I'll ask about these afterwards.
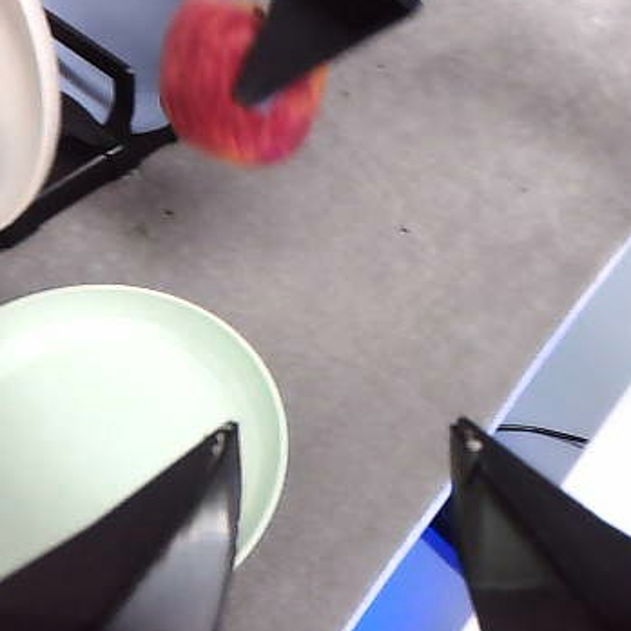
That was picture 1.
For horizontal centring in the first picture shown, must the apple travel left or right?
right
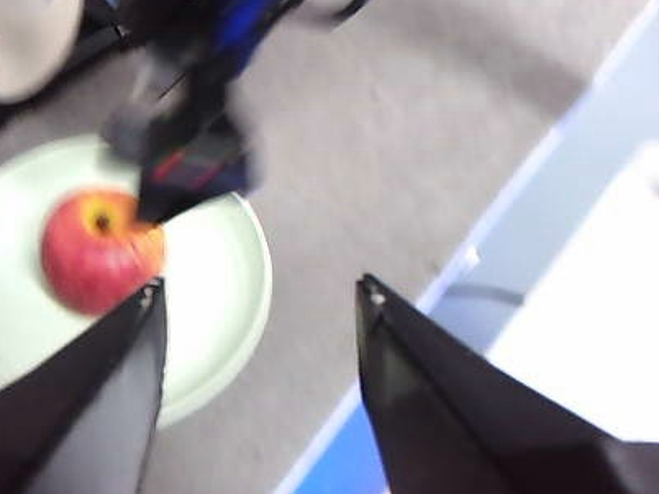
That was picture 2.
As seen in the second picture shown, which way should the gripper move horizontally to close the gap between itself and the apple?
left
